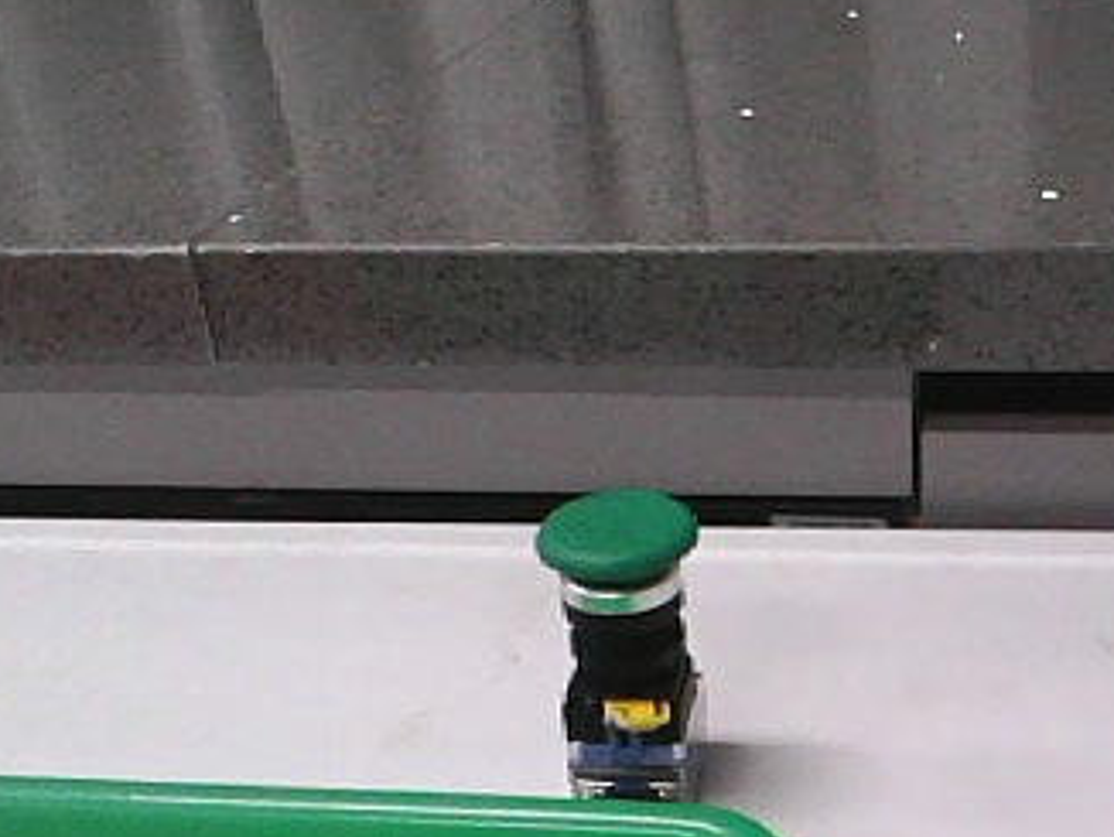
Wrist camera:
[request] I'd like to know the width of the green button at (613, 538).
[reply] 3.6cm
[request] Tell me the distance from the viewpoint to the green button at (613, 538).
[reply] 39.0cm
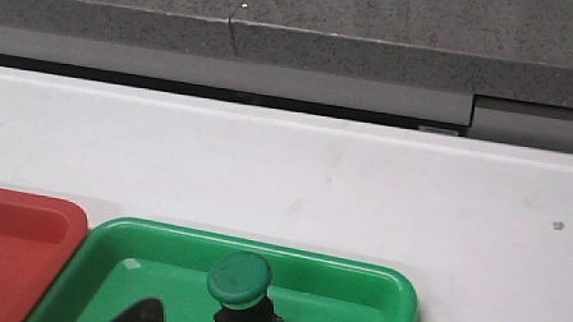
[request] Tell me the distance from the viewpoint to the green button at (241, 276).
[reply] 38.2cm
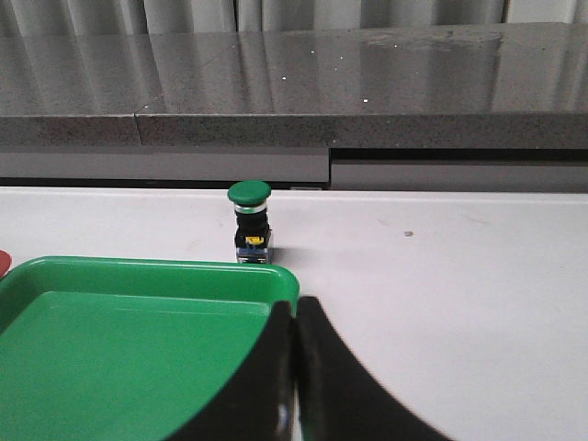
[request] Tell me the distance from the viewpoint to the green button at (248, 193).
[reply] 39.0cm
